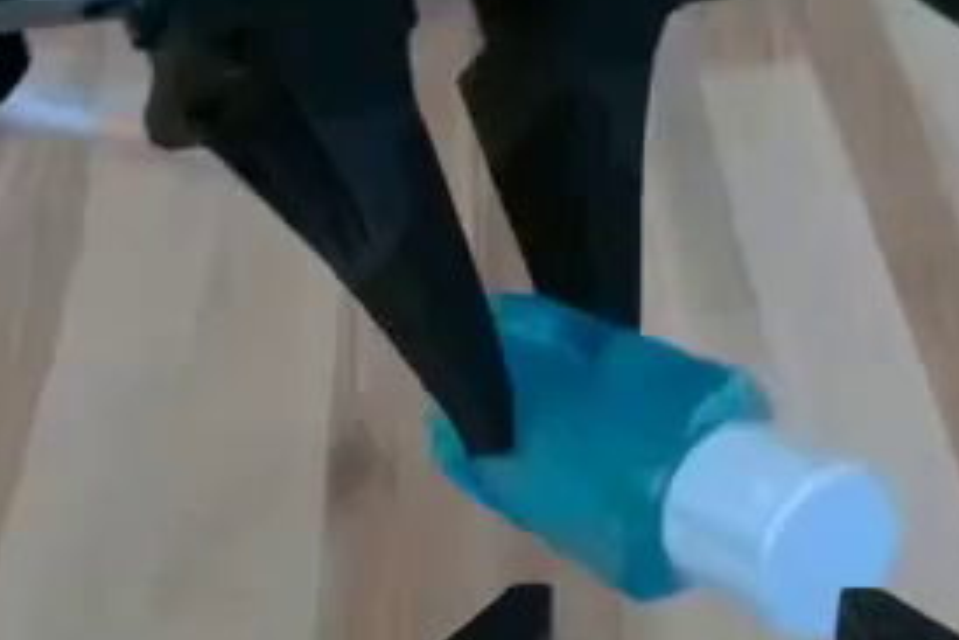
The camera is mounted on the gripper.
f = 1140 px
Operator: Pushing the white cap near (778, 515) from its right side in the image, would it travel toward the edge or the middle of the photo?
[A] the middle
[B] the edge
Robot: A
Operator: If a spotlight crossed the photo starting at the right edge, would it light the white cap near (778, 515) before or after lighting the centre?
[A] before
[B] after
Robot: A
